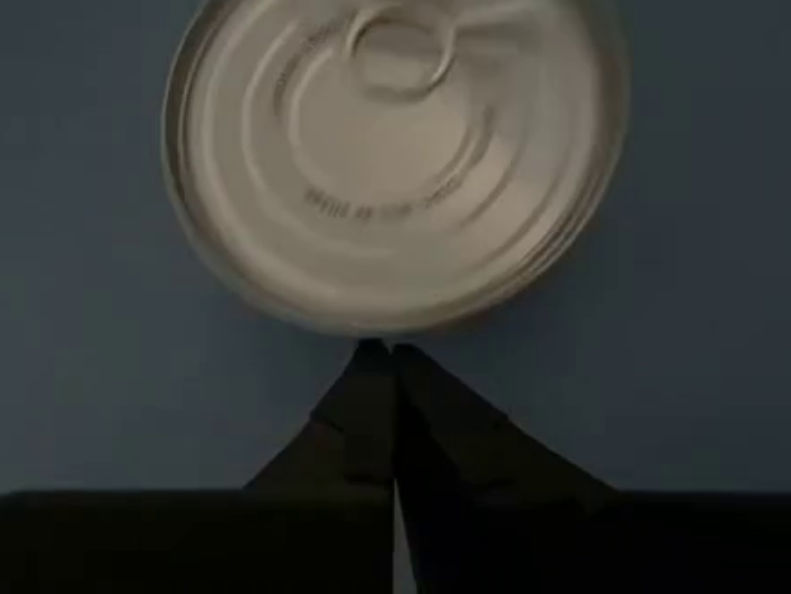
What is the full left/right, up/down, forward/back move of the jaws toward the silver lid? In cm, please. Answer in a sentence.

The fingertips will meet the silver lid after a gripper-frame move of 0.1 centimeters to the left, 4.3 centimeters up and 2.6 centimeters forward.

